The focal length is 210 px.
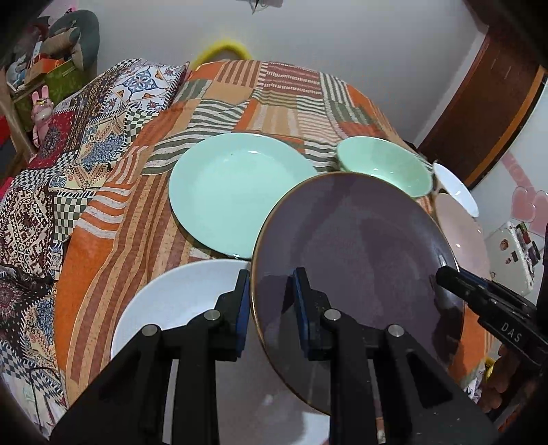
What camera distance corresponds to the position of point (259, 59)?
107.4 cm

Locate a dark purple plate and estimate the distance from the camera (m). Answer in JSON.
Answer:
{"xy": [356, 240], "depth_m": 0.150}

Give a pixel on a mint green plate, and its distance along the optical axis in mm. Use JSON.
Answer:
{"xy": [233, 192], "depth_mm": 238}

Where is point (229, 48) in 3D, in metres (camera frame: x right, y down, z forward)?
(-0.282, -1.071, 0.952)

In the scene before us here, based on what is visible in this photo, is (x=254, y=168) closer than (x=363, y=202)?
No

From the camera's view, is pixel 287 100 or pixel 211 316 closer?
pixel 211 316

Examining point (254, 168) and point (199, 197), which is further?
point (254, 168)

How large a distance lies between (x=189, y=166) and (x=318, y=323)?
222mm

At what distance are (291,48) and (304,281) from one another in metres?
1.50

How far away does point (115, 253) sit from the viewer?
0.19m

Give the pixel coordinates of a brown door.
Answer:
[486, 99]

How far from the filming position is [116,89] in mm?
362

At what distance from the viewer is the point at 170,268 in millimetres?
175

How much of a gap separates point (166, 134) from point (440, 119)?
2.44m

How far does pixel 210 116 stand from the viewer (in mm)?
380

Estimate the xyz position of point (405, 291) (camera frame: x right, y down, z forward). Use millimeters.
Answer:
(105, 57, 139)

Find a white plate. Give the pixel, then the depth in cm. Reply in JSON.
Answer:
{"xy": [178, 301], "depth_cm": 15.5}

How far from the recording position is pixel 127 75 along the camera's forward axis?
1.249 ft

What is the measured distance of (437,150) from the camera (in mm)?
1621

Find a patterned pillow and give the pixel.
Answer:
(103,113)

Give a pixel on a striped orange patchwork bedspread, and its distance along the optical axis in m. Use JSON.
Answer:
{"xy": [113, 233], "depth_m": 0.209}

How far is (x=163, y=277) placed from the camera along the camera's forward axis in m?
0.16

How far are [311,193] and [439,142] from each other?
235.5 centimetres
